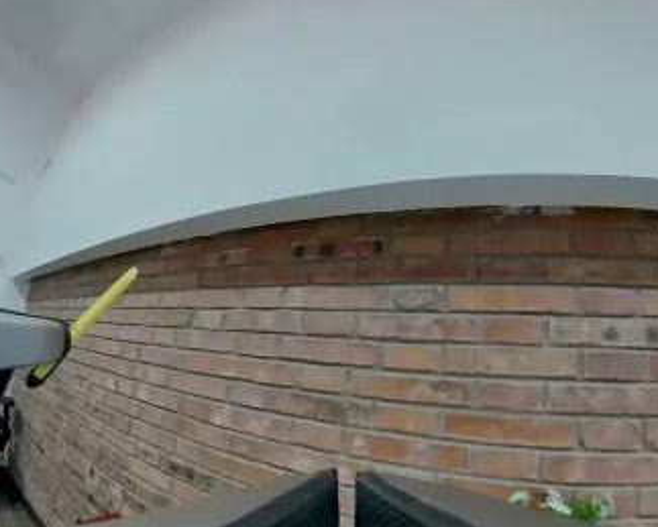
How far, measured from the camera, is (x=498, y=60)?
1.857ft

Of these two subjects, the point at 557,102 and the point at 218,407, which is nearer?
the point at 557,102

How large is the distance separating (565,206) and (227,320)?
2.729 ft

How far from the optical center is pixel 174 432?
73.8cm

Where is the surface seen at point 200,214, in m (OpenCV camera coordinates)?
(-0.325, -0.130, 0.763)

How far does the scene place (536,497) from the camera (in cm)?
35.6

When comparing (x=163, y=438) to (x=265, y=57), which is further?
(x=265, y=57)

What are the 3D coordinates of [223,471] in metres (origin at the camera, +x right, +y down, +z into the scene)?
(-0.269, 0.500, 0.629)

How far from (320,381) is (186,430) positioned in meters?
0.441

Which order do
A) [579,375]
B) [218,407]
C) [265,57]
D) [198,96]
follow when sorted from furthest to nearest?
[198,96], [265,57], [218,407], [579,375]

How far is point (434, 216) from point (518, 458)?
49.9 cm

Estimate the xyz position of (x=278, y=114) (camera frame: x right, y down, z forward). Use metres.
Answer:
(-0.131, -0.386, 0.774)

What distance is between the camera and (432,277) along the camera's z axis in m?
0.595

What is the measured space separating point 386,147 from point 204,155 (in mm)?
543

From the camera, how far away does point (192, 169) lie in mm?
856

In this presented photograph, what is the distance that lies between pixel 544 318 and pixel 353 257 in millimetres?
410

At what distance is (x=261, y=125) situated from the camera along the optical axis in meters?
0.786

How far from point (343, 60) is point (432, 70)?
0.259 meters

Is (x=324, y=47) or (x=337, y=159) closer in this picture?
(x=337, y=159)

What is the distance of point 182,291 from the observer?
916 millimetres

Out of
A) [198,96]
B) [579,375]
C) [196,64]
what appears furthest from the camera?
[196,64]

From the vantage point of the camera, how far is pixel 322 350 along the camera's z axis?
63.3 centimetres

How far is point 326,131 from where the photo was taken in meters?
0.671
